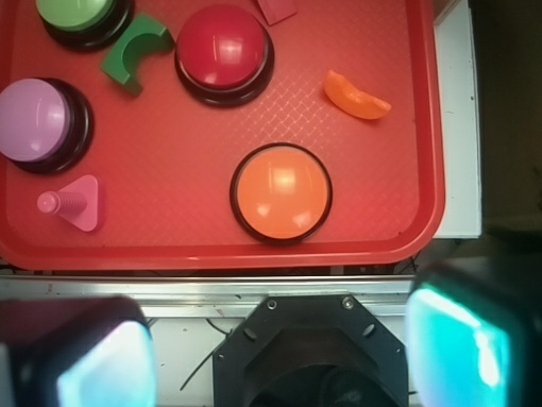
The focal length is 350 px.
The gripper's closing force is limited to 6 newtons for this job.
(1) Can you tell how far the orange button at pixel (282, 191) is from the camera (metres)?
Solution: approximately 0.280 m
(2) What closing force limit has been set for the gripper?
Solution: 6 newtons
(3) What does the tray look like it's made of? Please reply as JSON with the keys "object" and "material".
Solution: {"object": "tray", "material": "plastic"}
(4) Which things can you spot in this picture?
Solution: There are several round domed buttons, a green arch-shaped block, a pink piece with a knob, a curved wedge and part of another pink piece on a tray, with dark gripper parts at the bottom.
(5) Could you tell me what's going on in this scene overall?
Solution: A camera looks down on a textured tray holding colorful domed buttons and a few small toy-like pieces. Dark gripper parts with a bright bluish glow reach in from the bottom of the view. Below the tray there is a metal rail and a white surface.
